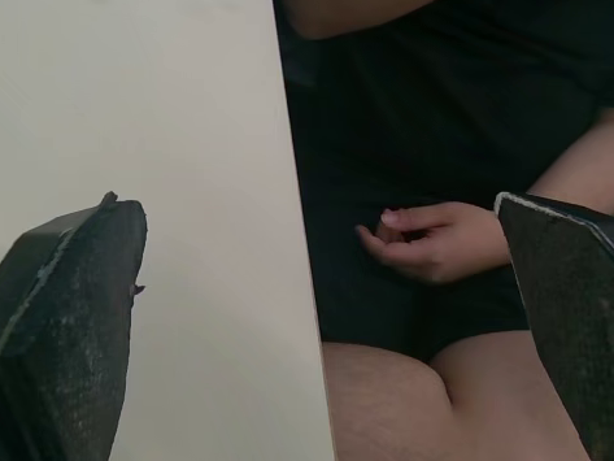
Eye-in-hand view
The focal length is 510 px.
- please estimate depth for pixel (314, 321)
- 5.9 inches.
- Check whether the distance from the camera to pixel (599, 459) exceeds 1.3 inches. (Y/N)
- Y.
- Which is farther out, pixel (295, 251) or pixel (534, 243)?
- Pixel (295, 251).
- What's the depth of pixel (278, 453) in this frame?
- 4.8 inches.
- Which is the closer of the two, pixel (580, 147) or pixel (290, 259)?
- Pixel (290, 259).
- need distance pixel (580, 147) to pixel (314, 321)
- 20.6 inches.
